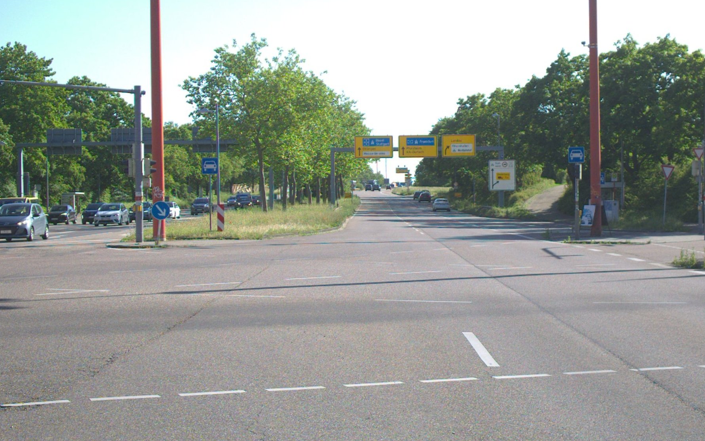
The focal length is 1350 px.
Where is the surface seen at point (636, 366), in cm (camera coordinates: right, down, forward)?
(267, 136, 1273)

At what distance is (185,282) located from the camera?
2454 cm

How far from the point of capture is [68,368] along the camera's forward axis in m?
12.5

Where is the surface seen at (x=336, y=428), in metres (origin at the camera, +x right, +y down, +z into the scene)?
(-0.11, 1.43, 9.36)

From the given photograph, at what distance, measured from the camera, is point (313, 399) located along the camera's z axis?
10.6 meters

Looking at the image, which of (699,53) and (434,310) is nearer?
(434,310)

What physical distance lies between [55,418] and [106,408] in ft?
1.97

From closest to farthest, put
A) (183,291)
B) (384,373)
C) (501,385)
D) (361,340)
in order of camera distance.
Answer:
(501,385) < (384,373) < (361,340) < (183,291)

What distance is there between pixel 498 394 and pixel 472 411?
37.1 inches

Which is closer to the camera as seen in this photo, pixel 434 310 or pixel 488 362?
pixel 488 362

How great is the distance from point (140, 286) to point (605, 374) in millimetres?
12514

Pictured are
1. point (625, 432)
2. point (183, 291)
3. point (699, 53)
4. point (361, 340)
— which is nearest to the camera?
point (625, 432)

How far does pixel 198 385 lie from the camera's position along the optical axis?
11.4 meters

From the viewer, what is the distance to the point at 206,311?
60.3ft

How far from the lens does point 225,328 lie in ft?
52.6

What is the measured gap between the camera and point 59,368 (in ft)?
40.9

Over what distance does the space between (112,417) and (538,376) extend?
13.6 feet

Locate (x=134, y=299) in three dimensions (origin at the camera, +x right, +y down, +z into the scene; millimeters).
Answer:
(-3265, 1169, 20279)

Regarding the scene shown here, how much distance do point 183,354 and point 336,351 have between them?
1582 millimetres

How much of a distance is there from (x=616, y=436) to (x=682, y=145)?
67.9m

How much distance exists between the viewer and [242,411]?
32.9ft

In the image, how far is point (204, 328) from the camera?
16.1 meters
